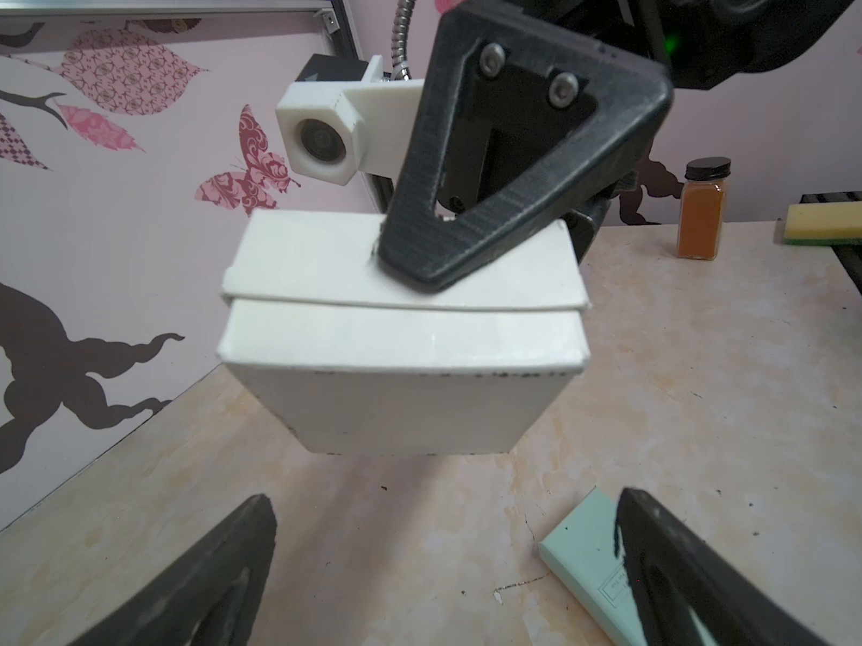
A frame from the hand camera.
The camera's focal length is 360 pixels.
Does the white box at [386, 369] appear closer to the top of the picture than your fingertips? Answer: Yes.
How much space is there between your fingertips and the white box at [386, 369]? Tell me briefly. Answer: 4.8 cm, roughly.
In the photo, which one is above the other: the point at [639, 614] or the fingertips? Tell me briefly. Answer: The fingertips appear above the point at [639, 614] in the photo.
